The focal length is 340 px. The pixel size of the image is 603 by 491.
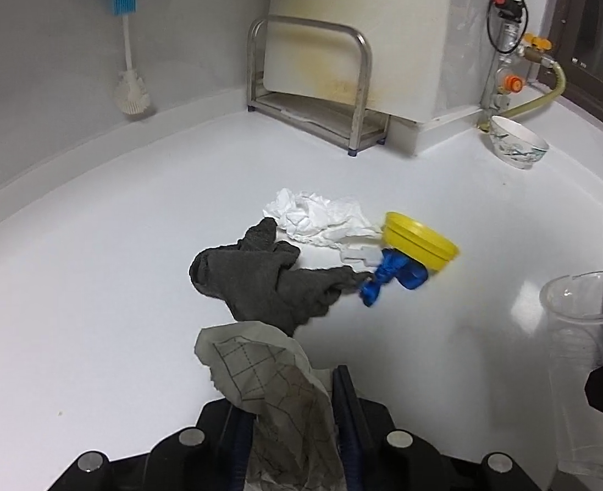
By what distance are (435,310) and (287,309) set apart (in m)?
0.124

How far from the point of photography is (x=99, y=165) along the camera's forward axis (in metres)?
0.389

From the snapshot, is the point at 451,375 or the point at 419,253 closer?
the point at 451,375

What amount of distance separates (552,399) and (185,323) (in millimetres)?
297

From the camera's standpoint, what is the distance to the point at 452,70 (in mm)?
427

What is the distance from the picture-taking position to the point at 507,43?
1.514ft

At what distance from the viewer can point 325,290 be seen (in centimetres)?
23.3

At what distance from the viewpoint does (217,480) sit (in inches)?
2.39

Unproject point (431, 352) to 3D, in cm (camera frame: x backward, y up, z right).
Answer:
(-22.5, -7.6, 9.6)

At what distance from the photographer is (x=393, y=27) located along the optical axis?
1.042 ft

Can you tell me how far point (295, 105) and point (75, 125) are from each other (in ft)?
1.032

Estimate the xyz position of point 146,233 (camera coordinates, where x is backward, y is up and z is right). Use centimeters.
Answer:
(-29.6, 1.5, -14.6)

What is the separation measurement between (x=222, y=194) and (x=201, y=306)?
14.5 cm

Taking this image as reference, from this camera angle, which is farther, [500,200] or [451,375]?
[500,200]

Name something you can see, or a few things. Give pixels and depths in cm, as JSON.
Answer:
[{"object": "grey cloth", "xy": [263, 279], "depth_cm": 21.4}, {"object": "blue wrapper", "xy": [392, 273], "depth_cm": 25.4}, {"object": "steel rack", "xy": [358, 109], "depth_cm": 38.5}, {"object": "crumpled white tissue", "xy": [317, 218], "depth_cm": 29.6}, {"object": "white counter", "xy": [48, 334], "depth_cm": 20.5}, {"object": "patterned bowl", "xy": [518, 141], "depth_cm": 45.0}]

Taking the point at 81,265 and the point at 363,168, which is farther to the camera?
the point at 363,168

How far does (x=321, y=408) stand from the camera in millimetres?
90

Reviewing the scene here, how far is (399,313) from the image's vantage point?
0.250 metres
